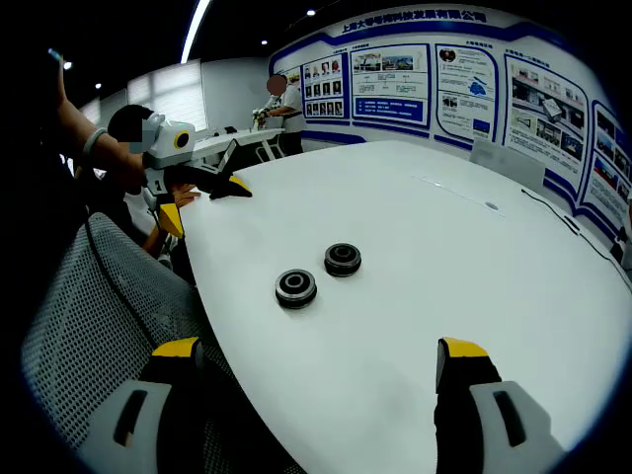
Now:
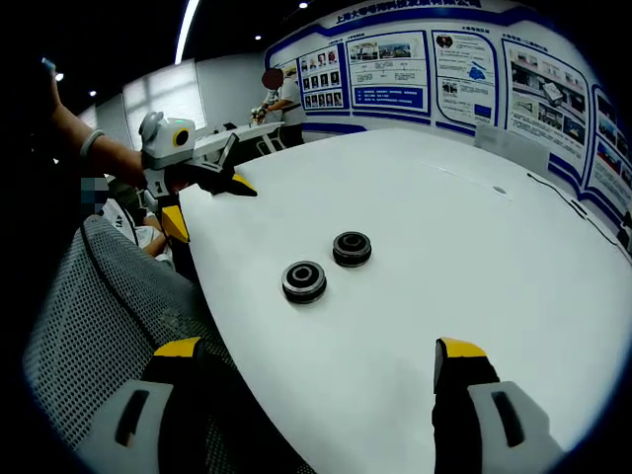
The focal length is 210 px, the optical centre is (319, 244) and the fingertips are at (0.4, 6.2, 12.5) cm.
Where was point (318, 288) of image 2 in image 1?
[309, 294]
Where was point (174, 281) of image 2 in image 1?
[171, 282]
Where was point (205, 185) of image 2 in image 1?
[204, 187]
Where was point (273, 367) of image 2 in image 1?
[265, 369]
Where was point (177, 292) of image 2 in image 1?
[174, 292]
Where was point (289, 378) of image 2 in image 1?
[281, 380]
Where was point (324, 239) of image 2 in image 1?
[316, 250]
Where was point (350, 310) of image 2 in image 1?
[339, 317]
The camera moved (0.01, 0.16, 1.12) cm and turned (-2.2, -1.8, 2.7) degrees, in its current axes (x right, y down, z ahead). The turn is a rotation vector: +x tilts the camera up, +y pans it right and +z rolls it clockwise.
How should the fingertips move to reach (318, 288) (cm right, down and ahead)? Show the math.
In image 1: (309, 294)
Lens distortion: small
With the camera's turn undone = (309, 294) rotated by (2.2, 1.8, -2.7) degrees = (318, 286)
Parallax in y = 286 - 288 = -2 px, too small to triangulate
Estimated depth ~ 19.1 cm
Right of the camera = (x - centre x) * depth / focal length = (318 - 319) * 19.1 / 210 = -0.1 cm
Down from the camera = (y - centre y) * depth / focal length = (288 - 244) * 19.1 / 210 = 4.0 cm
Offset = (right, down, depth) - fingertips = (-0.1, 4.0, 19.1) - (0.4, 6.2, 12.5) = (-0.5, -2.2, 6.6) cm
Would the fingertips close on that exact spot? no
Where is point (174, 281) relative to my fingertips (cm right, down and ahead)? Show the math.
In image 1: (171, 282)
Lens distortion: too large to triangulate
Estimated depth ~ 19.7 cm
Right of the camera ~ -16.8 cm
Down from the camera ~ 4.4 cm
Offset = (right, down, depth) - fingertips = (-16.8, 4.4, 19.7) - (0.4, 6.2, 12.5) = (-17.2, -1.8, 7.2) cm
Would the fingertips close on that exact spot? no
